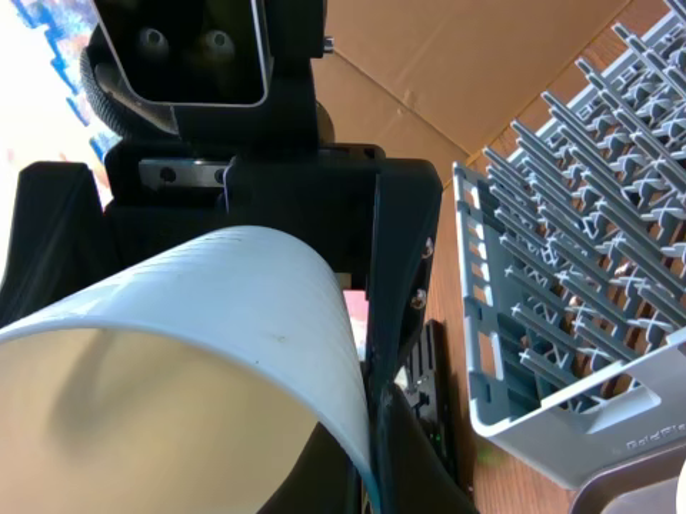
dist the spot at x=380, y=182 to the spot at x=669, y=229?
[a] 27.4 inches
[b] 15.4 inches
Answer: [b] 15.4 inches
dist the spot at x=27, y=484 to the spot at x=550, y=293?
[a] 13.1 inches
[b] 26.5 inches
[c] 18.7 inches
Answer: [c] 18.7 inches
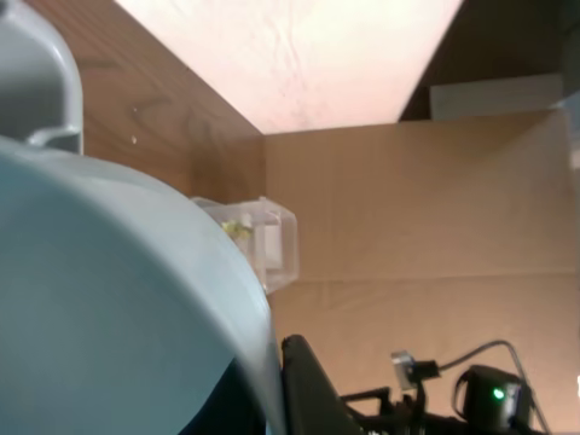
dist the spot at x=525, y=272 to the spot at x=87, y=123?
[a] 40.5 inches
[b] 26.8 inches
Answer: [a] 40.5 inches
dist the spot at x=172, y=332 to the spot at x=532, y=237?
[a] 23.6 inches
[b] 42.4 inches
Answer: [b] 42.4 inches
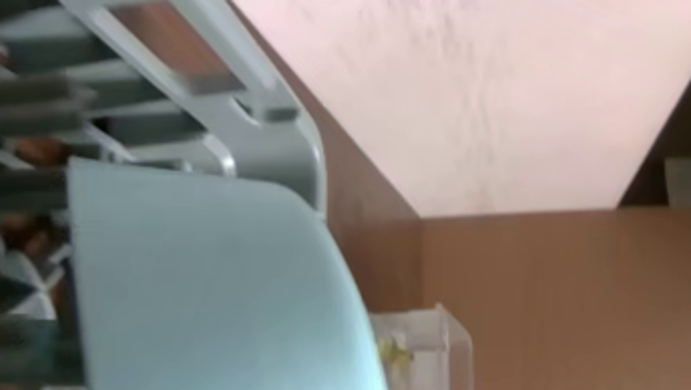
dist the spot at x=376, y=57 to the spot at x=181, y=121?
[a] 11.9 inches
[b] 20.5 inches
[c] 60.8 inches
[d] 35.3 inches
Answer: [a] 11.9 inches
dist the spot at x=428, y=179 to the spot at x=461, y=27?
[a] 28.6 inches
[b] 18.1 inches
Answer: [b] 18.1 inches
